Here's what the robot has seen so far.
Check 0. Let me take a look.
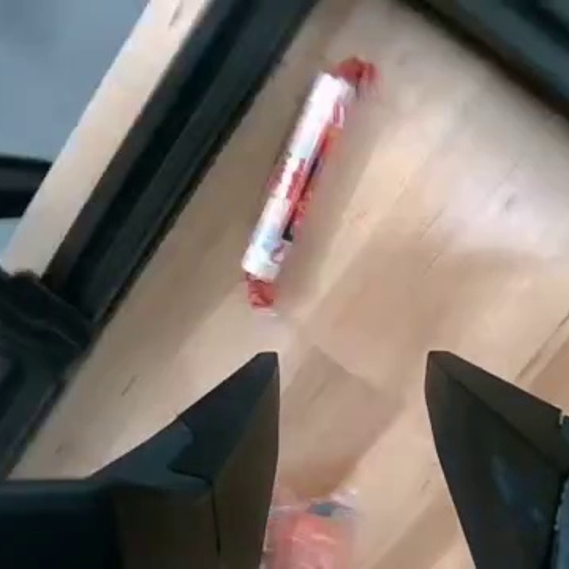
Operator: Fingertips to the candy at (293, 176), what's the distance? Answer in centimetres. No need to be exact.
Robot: 8
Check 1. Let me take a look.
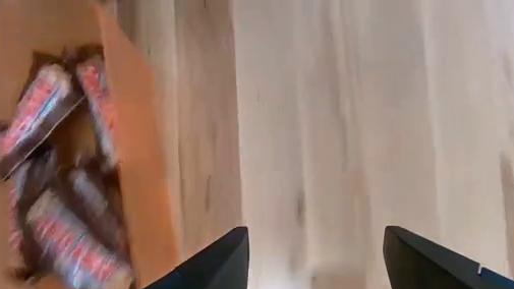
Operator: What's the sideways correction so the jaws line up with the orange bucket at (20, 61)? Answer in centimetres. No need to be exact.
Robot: 19 left
